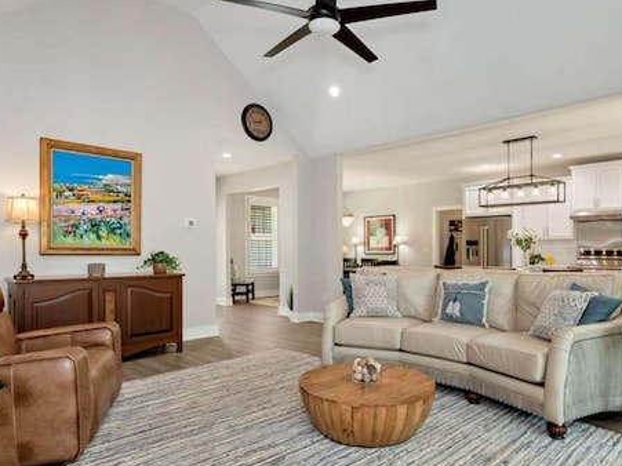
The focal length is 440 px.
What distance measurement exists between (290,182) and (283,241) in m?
1.03

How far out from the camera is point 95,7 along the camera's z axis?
494cm

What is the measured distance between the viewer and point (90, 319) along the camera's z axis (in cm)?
438

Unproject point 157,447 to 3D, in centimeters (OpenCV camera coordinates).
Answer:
(-89, 126, 258)

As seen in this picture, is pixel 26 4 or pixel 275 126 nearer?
pixel 26 4

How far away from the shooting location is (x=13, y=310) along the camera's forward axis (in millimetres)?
4204

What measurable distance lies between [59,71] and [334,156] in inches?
142

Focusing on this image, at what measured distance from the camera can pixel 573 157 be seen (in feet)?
24.5

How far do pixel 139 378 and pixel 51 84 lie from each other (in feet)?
10.2

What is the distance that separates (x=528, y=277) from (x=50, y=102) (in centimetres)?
489

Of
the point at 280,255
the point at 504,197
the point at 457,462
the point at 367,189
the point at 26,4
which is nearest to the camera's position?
the point at 457,462

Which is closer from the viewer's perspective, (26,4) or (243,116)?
(26,4)

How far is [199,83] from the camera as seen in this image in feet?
18.8

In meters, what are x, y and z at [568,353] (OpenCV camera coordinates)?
(1.56, 0.73, 2.64)

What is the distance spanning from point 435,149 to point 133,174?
4.30 m

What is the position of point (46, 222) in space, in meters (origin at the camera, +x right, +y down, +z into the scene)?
(-2.69, -0.10, 4.60)

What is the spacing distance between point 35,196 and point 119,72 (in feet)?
5.43

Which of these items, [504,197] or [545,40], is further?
[504,197]

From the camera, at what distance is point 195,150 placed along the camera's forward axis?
225 inches

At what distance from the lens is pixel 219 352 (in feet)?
16.2

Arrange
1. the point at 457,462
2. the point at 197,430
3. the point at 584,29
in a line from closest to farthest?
the point at 457,462 < the point at 197,430 < the point at 584,29

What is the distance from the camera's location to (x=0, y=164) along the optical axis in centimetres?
437

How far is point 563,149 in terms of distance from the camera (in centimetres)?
681
